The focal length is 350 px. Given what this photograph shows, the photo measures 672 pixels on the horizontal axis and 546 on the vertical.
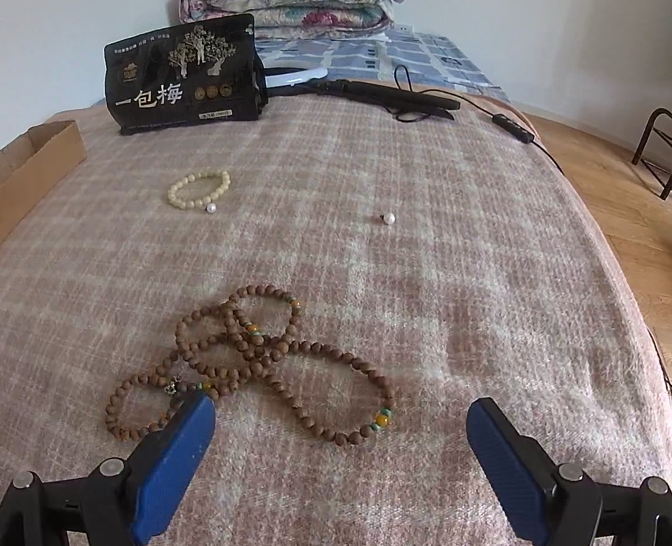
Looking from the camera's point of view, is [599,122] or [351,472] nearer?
[351,472]

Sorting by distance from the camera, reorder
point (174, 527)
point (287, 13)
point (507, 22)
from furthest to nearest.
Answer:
point (507, 22) → point (287, 13) → point (174, 527)

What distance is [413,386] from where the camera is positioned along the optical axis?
0.178 meters

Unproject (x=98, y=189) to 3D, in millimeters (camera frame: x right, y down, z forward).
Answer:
(-270, -101, 326)

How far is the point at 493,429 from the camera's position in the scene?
0.086 metres

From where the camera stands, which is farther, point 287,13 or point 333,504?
point 287,13

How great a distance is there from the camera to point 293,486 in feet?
0.467

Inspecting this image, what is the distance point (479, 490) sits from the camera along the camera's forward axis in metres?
0.137

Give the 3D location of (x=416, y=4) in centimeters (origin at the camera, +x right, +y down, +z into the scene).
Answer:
(35.0, -119.8, 118.3)

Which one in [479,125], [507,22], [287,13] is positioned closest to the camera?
[479,125]

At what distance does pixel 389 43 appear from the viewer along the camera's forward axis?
3.214 feet

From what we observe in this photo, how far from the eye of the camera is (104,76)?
69.2 cm

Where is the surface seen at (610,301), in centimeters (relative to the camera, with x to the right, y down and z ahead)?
(21.7, 1.8, 21.2)

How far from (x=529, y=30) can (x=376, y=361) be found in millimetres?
1758

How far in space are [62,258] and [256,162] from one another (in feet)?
0.703

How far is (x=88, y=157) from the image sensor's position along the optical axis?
0.394 metres

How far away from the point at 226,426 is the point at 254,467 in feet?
0.089

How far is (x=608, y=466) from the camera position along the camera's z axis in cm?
13.2

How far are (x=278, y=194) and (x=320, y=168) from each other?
0.056 metres

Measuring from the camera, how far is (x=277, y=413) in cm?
16.8

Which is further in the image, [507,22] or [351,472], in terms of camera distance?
[507,22]

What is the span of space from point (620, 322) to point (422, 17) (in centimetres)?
157.6

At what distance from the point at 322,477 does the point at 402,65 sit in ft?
2.775
